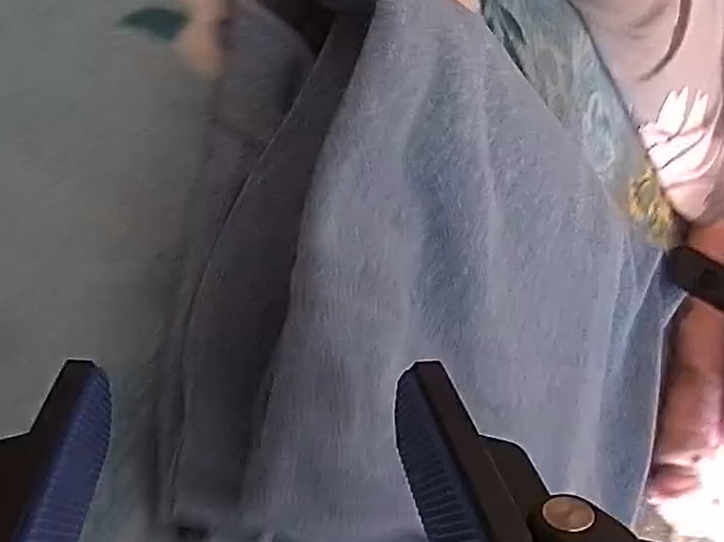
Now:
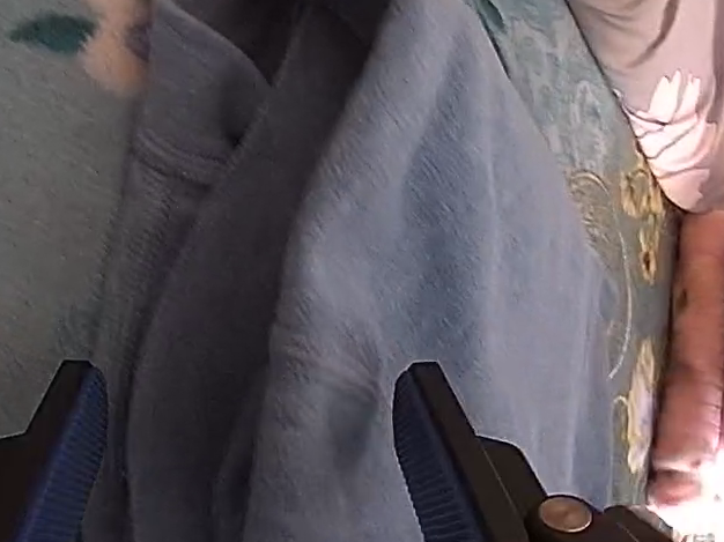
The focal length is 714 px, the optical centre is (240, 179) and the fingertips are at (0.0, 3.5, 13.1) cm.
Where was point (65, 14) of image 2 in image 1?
[163, 7]
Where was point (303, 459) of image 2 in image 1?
[326, 381]
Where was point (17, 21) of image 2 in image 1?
[126, 10]
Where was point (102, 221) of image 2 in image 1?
[188, 175]
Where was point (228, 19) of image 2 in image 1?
[297, 16]
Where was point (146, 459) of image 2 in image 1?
[198, 370]
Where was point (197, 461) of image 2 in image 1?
[239, 375]
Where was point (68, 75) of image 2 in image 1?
[165, 57]
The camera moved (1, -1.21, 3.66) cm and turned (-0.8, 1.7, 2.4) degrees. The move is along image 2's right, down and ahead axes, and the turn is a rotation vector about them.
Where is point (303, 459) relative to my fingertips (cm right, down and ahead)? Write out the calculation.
In image 1: (326, 381)
Lens distortion: too large to triangulate
Depth: about 12.8 cm
Right of the camera: about 1.2 cm
Down from the camera: about 5.3 cm
From the fingertips = (right, down, depth) - fingertips = (1.2, 5.3, 12.8) - (0.0, 3.5, 13.1) = (1.2, 1.8, -0.3) cm
Between the fingers? maybe
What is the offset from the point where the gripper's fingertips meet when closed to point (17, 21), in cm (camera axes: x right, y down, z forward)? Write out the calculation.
In image 1: (126, 10)
Lens distortion: too large to triangulate
Depth: about 14.2 cm
Right of the camera: about -4.7 cm
Down from the camera: about -3.3 cm
From the fingertips = (right, down, depth) - fingertips = (-4.7, -3.3, 14.2) - (0.0, 3.5, 13.1) = (-4.7, -6.8, 1.1) cm
Between the fingers? no
